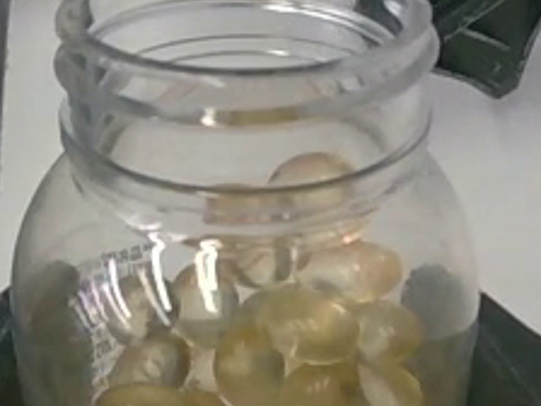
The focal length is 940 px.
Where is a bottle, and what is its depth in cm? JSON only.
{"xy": [245, 288], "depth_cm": 8.6}
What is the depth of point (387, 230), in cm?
8.9
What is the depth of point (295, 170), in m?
0.081
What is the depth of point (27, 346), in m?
0.098
